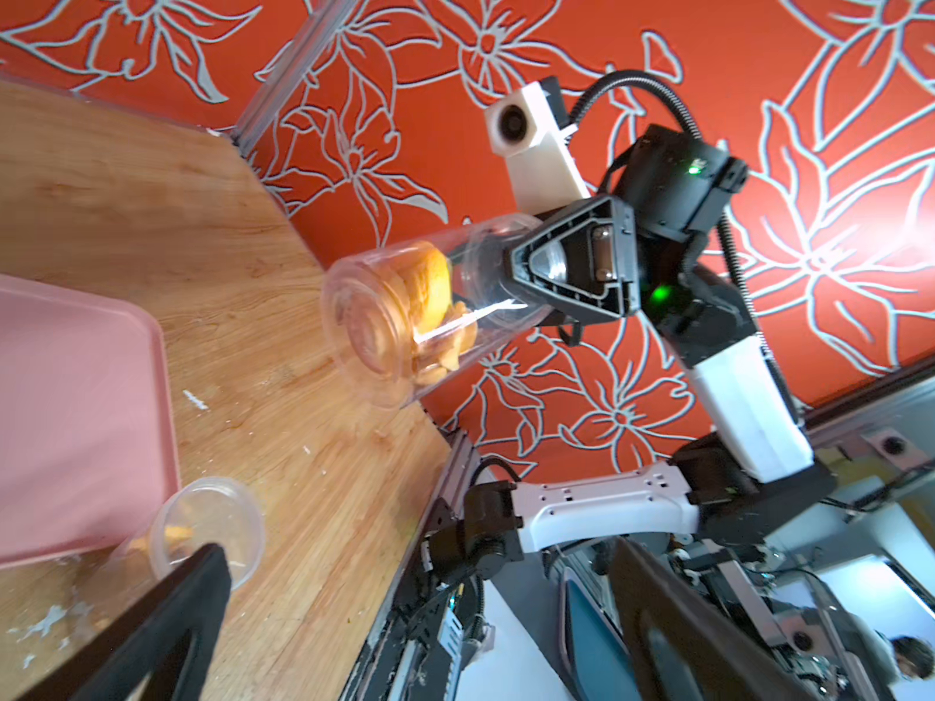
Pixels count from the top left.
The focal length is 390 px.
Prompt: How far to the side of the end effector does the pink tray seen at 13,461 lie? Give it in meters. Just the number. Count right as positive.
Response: -0.285

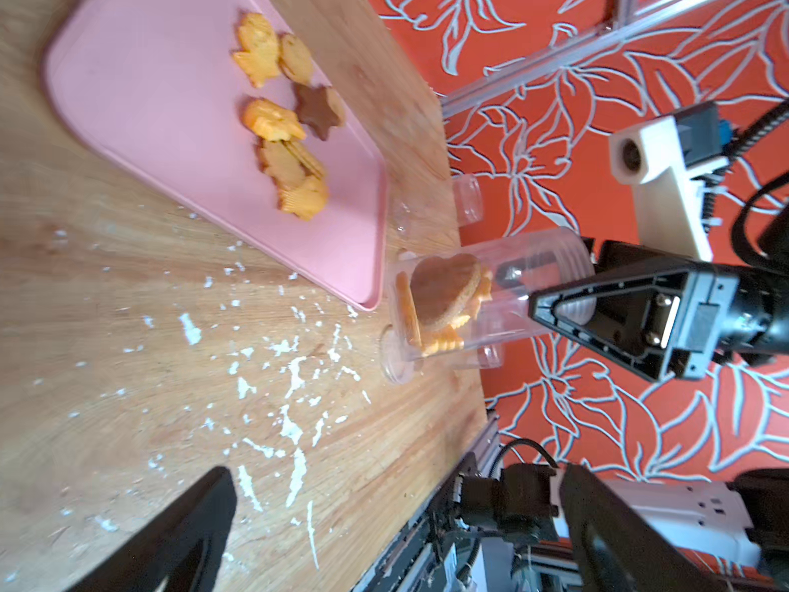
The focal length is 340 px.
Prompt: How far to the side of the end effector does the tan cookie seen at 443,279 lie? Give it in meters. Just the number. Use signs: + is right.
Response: +0.034

